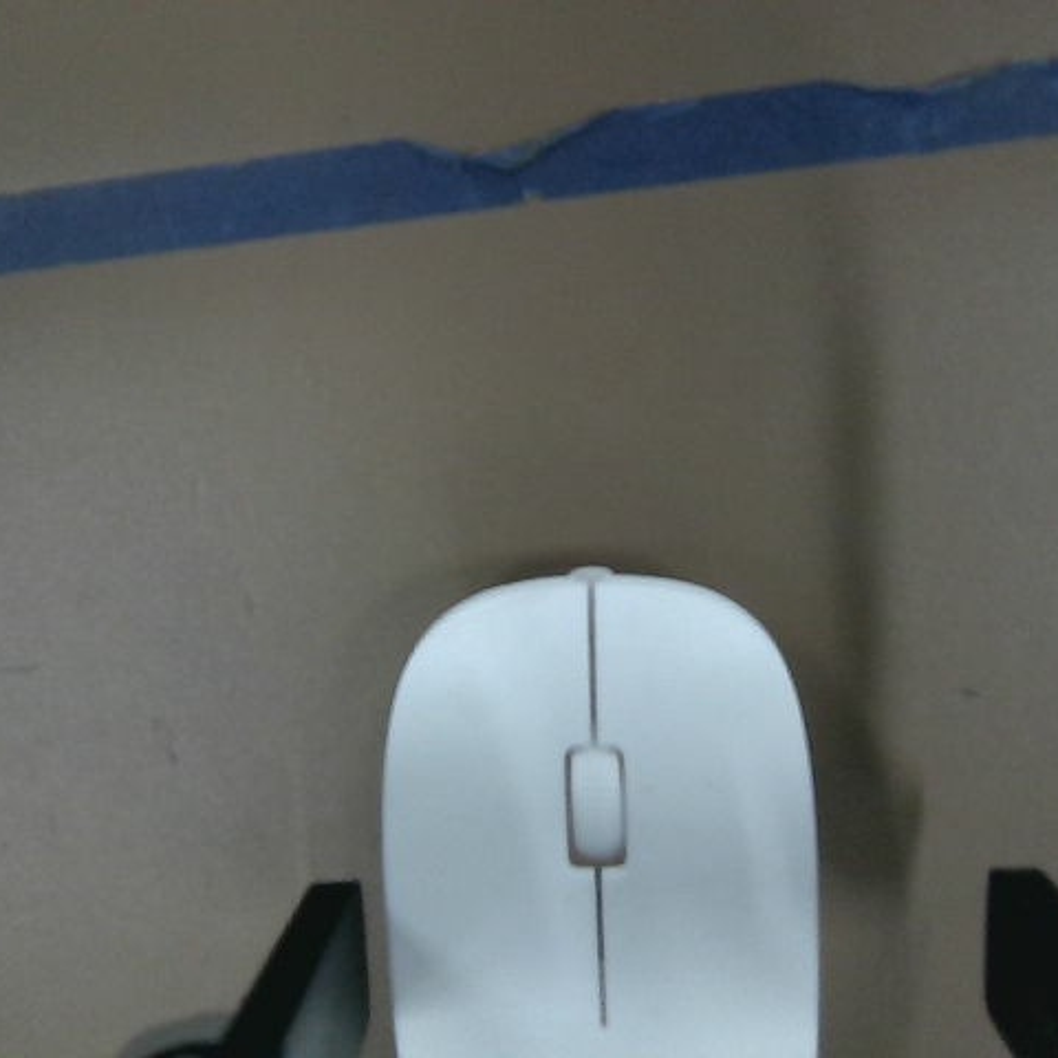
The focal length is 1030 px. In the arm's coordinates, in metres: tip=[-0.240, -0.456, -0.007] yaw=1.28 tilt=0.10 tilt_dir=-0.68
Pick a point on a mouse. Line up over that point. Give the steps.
Mouse: pixel (600, 836)
Where the gripper would land: (668, 898)
Gap right in the picture ≈ -0.010 m
Gap up in the picture ≈ 0.023 m
Picture right, in the arm's axes = (cos(yaw), sin(yaw)) = (cos(1.28), sin(1.28)) = (0.287, 0.958)
Picture up, in the arm's axes = (-sin(yaw), cos(yaw)) = (-0.958, 0.287)
Move = gap right × picture right + gap up × picture up = -0.010 × (0.287, 0.958) + 0.023 × (-0.958, 0.287) = (-0.025, -0.003) m
Goal = tip + move = (-0.240, -0.456) + (-0.025, -0.003) = (-0.265, -0.459) m
Distance to move = √((-0.025)² + (-0.003)²) = 0.025 m
Already lined up (within 0.02 m)? 0.025 ≥ 0.02, so no
